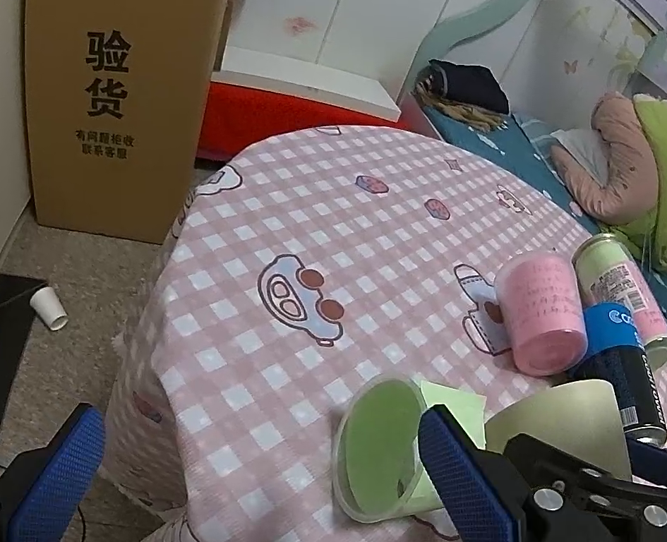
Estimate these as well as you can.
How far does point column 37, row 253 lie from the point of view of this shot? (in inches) The camera is separated from point column 37, row 253 by 39.4 in.
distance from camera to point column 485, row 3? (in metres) In this image, the depth of point column 485, row 3 is roughly 1.446 m.
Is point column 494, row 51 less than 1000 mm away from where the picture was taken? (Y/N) N
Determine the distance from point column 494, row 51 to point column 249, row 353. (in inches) Point column 249, row 353 lies at a distance from point column 494, row 51 of about 73.6 in.
